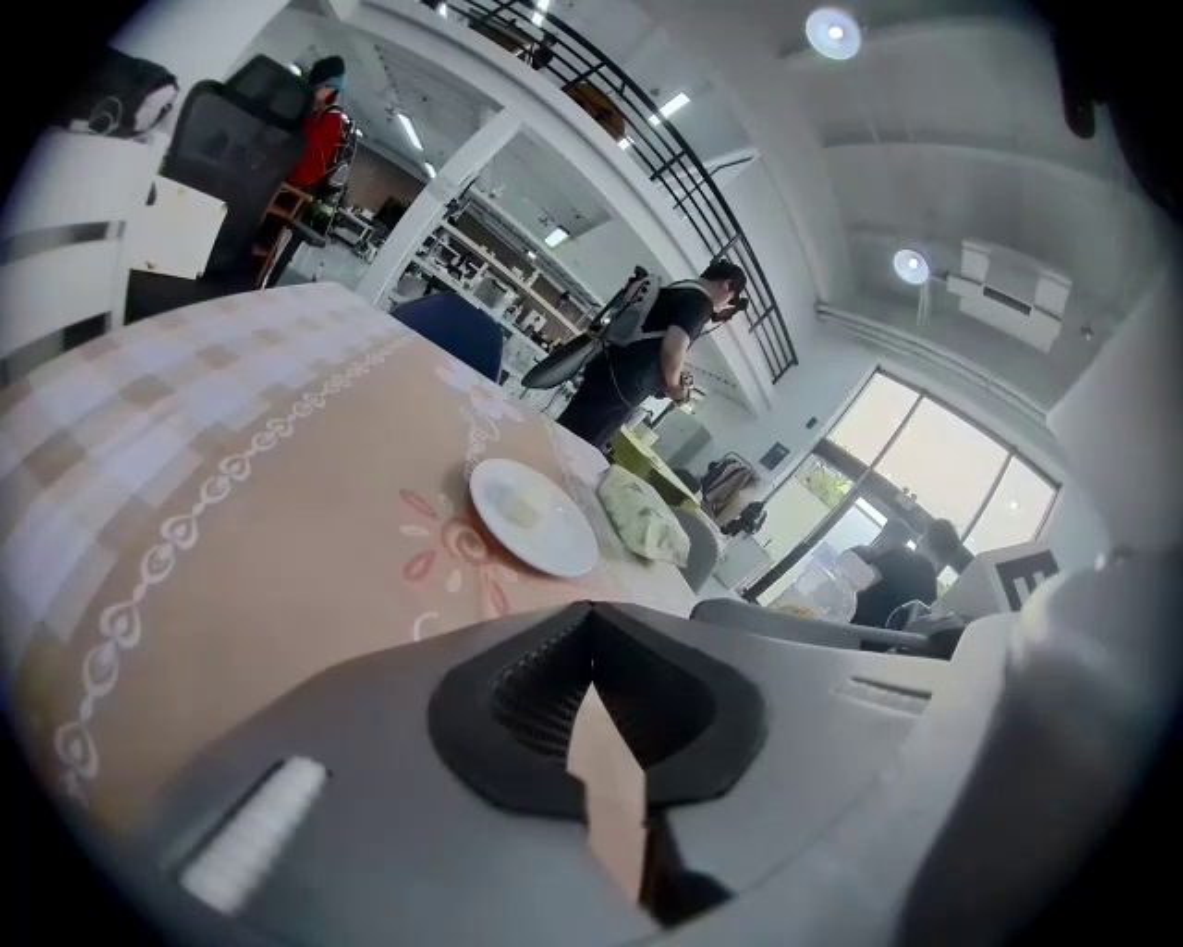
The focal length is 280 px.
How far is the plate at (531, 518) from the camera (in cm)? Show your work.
Physical size ≈ 15.1 cm
Edge pixels: (472, 469), (594, 568)
Size in the image = √((594 - 472)² + (568 - 469)²) = 157 px
Distance from the camera = focal length × physical size / size in the image = 280 × 15.1 / 157 = 26.9 cm
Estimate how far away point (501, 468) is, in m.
0.288
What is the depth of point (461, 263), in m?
2.316
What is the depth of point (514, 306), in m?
2.684
